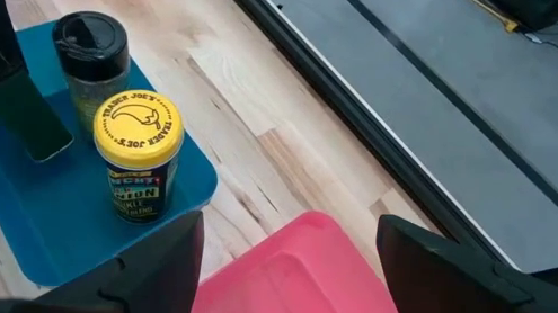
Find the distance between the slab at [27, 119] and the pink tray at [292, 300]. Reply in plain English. Roughly 235 millimetres.
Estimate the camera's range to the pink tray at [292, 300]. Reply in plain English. It's 291 millimetres away.
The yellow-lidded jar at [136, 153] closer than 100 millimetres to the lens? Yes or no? no
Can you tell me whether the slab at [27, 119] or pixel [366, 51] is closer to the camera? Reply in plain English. The slab at [27, 119] is closer to the camera.
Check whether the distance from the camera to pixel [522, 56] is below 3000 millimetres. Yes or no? yes
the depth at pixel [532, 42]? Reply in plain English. Maybe 2288 millimetres.
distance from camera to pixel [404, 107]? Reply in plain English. Looks like 1725 millimetres.
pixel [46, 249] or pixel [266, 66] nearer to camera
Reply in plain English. Should be pixel [46, 249].
